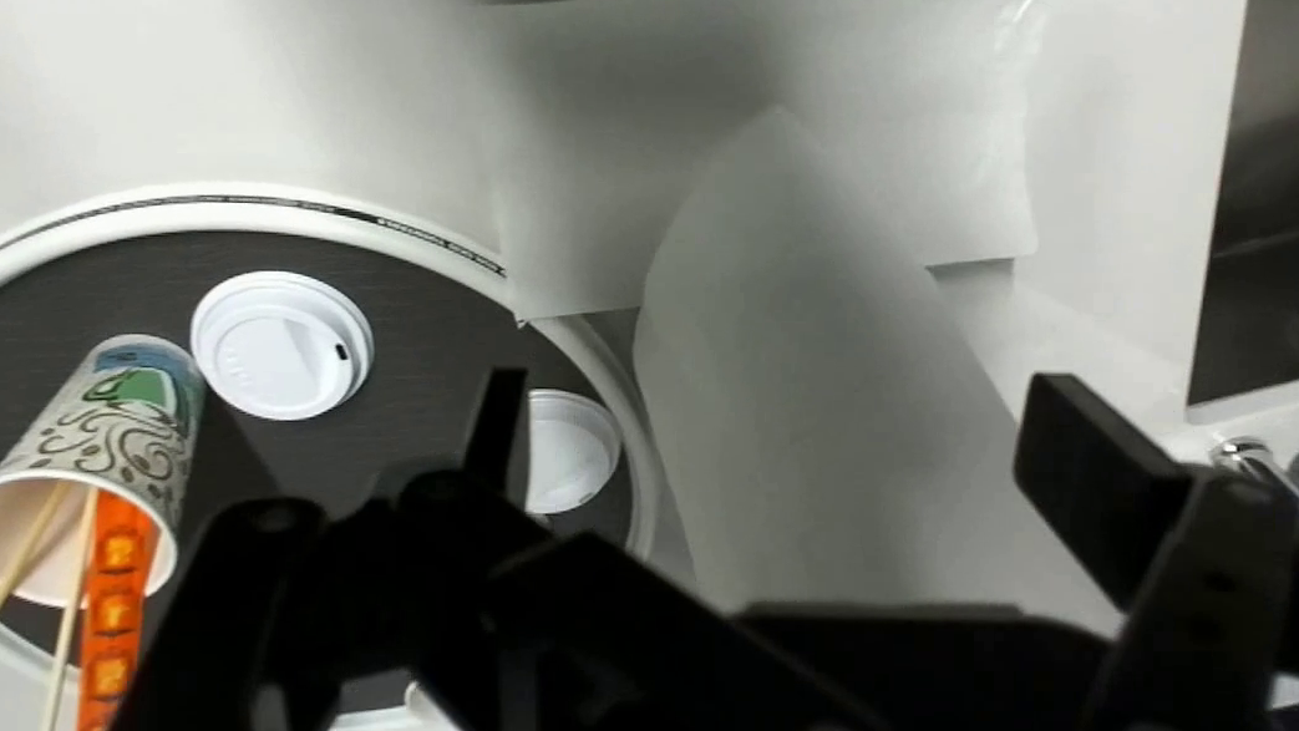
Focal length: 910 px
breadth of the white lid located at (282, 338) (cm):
9
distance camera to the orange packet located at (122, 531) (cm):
42
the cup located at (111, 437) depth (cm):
41
